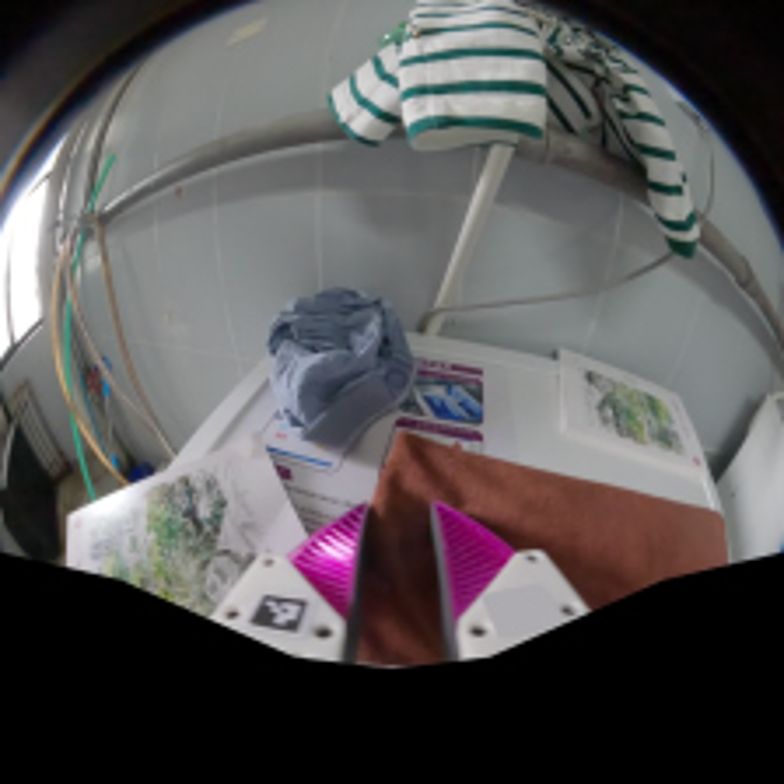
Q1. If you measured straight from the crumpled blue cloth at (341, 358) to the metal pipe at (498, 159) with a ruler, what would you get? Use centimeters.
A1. 22.1 centimetres

